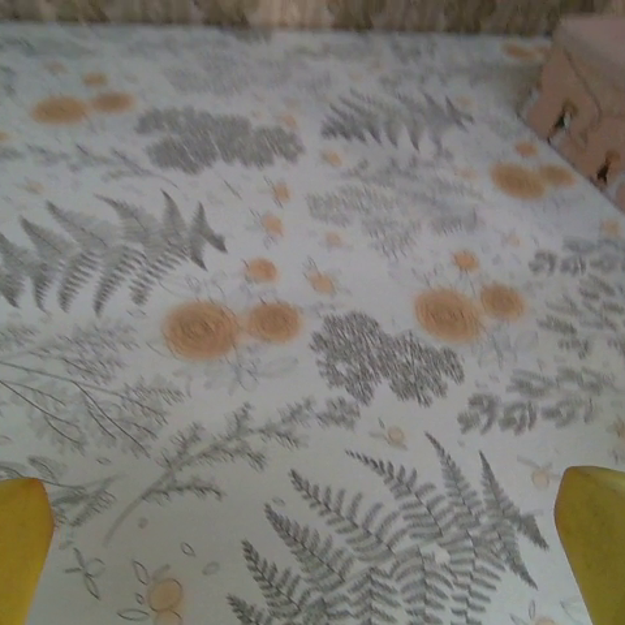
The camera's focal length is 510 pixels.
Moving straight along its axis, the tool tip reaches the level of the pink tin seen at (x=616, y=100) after 351 millimetres.
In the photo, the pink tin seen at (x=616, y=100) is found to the right of the gripper.
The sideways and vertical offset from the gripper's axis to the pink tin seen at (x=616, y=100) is 247 millimetres to the right and 50 millimetres up.
